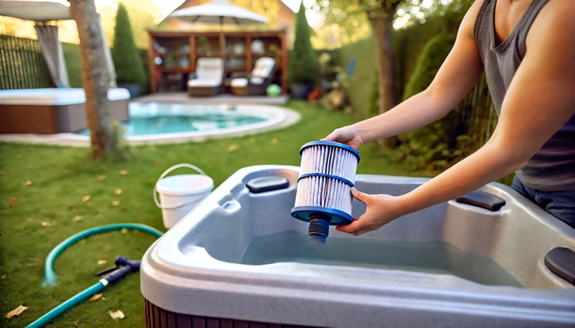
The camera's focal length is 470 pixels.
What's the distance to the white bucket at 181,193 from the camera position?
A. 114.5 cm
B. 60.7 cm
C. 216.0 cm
C
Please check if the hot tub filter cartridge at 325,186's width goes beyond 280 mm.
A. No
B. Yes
A
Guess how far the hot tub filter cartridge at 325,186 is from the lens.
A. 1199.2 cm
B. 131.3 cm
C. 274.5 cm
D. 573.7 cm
B
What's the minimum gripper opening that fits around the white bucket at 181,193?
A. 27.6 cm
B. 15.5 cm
A
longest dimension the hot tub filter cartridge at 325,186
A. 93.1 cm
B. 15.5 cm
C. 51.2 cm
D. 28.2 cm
D
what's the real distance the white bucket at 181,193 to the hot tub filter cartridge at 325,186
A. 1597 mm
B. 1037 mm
B
